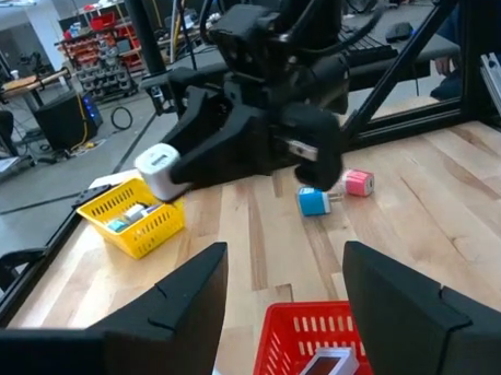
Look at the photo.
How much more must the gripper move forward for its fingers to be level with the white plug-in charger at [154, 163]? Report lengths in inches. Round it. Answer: 6 in ahead.
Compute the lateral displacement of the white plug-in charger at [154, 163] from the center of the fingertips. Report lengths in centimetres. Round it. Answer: That's 8 cm left.
